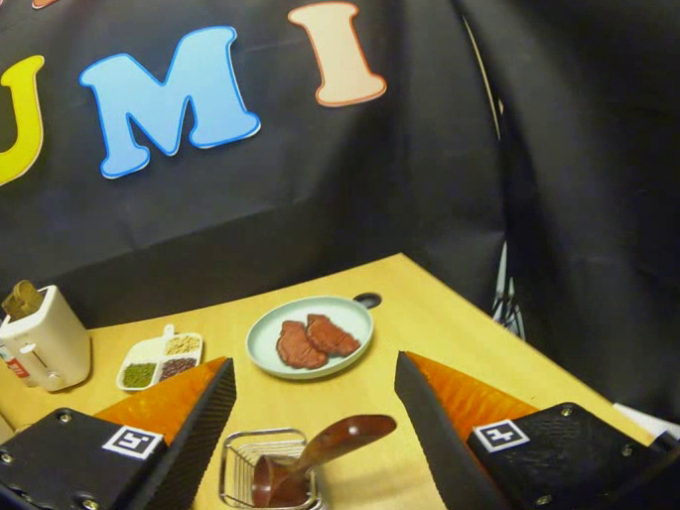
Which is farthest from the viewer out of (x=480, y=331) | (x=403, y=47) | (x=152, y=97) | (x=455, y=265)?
(x=455, y=265)

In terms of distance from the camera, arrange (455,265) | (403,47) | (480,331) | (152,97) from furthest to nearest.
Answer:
1. (455,265)
2. (403,47)
3. (152,97)
4. (480,331)

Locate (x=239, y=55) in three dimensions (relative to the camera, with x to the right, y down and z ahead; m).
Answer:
(-0.191, -0.446, 0.489)

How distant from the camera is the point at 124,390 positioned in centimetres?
38.8

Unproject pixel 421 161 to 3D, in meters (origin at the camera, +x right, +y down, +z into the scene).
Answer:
(0.180, -0.226, 0.648)

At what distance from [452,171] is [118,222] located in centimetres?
73.7

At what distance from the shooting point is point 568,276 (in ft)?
1.879

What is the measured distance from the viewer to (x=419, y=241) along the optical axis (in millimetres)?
722

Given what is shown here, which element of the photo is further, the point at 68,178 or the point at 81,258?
the point at 81,258

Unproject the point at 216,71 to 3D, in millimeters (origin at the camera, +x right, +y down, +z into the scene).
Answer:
(-235, -403, 491)

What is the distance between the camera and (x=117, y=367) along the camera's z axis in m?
0.457

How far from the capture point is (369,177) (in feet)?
2.105

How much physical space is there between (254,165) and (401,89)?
1.200 feet

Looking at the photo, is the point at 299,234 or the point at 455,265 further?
the point at 455,265

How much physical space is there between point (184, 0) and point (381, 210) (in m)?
0.703

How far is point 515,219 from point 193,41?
0.859 meters

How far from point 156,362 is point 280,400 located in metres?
0.247

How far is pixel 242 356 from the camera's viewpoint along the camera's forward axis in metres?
0.469

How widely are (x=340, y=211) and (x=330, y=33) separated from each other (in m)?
0.443

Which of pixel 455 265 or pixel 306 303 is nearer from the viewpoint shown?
pixel 306 303

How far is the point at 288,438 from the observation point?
1.010 ft

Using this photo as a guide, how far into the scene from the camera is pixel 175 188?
0.552 m

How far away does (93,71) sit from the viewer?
397mm
